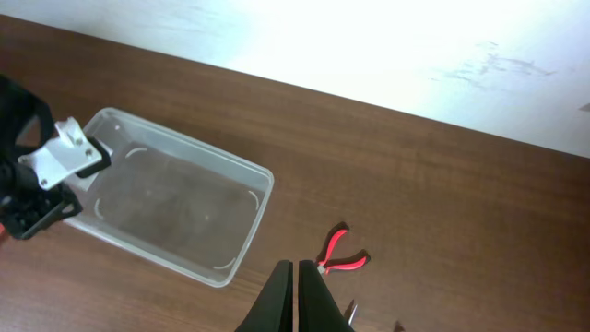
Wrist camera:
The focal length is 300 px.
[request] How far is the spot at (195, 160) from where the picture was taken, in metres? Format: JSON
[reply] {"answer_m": 0.570}
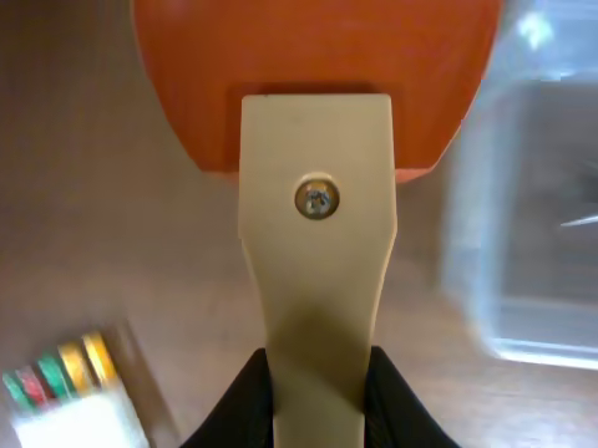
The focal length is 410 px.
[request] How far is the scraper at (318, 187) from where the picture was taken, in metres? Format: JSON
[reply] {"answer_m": 0.079}
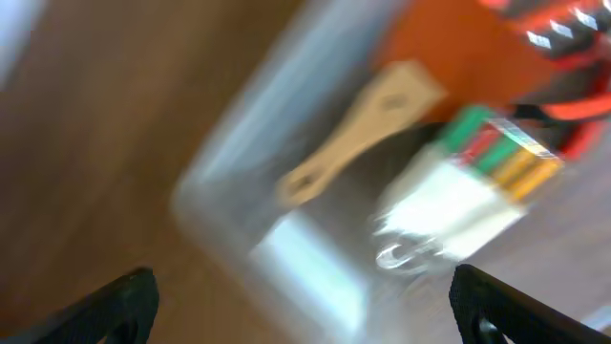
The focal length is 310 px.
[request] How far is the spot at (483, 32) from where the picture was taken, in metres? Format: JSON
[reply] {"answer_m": 0.177}
